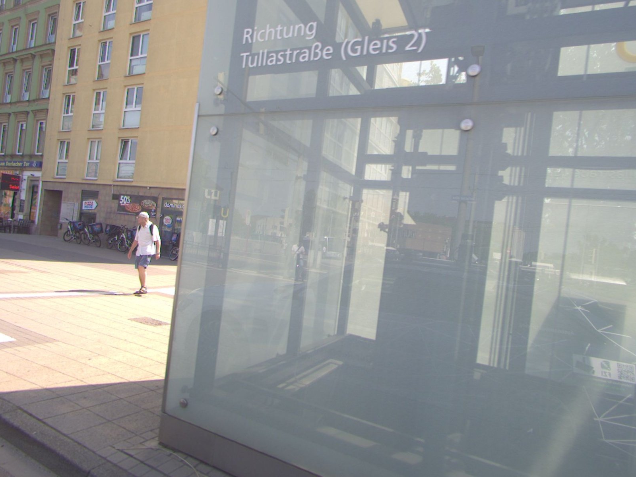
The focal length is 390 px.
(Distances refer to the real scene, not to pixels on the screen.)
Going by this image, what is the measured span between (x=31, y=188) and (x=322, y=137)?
30.0 metres

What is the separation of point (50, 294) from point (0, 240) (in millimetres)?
15002

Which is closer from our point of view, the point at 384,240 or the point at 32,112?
the point at 384,240

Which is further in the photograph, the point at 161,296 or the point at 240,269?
the point at 161,296

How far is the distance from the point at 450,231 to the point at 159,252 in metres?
8.23

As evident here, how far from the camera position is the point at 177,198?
18.9m

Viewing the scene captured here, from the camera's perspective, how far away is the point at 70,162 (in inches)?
908

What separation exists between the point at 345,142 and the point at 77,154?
25268 mm

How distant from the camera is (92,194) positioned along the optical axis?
22098mm

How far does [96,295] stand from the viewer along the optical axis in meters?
7.97

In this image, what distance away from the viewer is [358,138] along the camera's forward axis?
210 centimetres

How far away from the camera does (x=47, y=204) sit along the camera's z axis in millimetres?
24591

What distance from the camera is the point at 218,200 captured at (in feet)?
8.09

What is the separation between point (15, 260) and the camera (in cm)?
1224

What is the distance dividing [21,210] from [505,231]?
102 ft

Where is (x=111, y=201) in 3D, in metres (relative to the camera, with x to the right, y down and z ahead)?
(-11.19, -1.92, 21.28)

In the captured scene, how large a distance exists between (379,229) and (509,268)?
0.64m

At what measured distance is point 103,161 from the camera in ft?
70.9

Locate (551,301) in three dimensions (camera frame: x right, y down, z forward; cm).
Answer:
(100, 26, 166)

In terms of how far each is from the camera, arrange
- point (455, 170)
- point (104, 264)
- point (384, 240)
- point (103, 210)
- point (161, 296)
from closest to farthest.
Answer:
point (455, 170), point (384, 240), point (161, 296), point (104, 264), point (103, 210)

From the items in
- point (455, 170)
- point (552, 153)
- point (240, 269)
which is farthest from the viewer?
point (240, 269)

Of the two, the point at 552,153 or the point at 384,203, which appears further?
the point at 384,203

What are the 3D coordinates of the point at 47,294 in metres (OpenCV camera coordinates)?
(-5.14, 1.03, 7.43)
